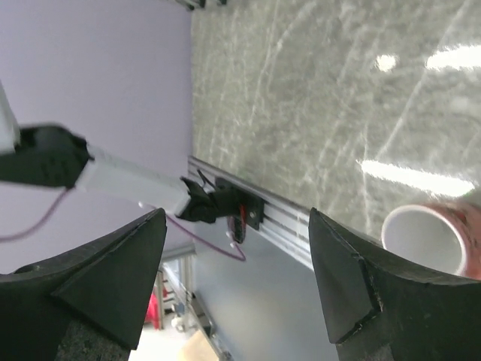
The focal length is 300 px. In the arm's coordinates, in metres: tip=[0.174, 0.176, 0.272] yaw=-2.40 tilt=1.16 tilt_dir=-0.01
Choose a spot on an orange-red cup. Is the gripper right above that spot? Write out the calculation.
Orange-red cup: pixel (432, 237)
Going straight down, the gripper lands at: (479, 171)
Gap right in the image ≈ 0.006 m (as if seen from straight overhead; perspective puts the point's pixel left of the landing spot)
Gap up in the image ≈ -0.047 m
Image right, in the arm's axes = (cos(yaw), sin(yaw)) = (cos(-2.40), sin(-2.40)) = (-0.737, -0.675)
Image up, in the arm's axes = (-sin(yaw), cos(yaw)) = (0.675, -0.737)
Move = gap right * image right + gap up * image up = 0.006 * (-0.737, -0.675) + (-0.047) * (0.675, -0.737) = (-0.036, 0.031) m
New position = tip + move = (0.174, 0.176) + (-0.036, 0.031) = (0.138, 0.207) m
Distance to move = sqrt((-0.036)^2 + 0.031^2) = 0.048 m
Lined up (within 0.02 m)? 0.048 >= 0.02, so no
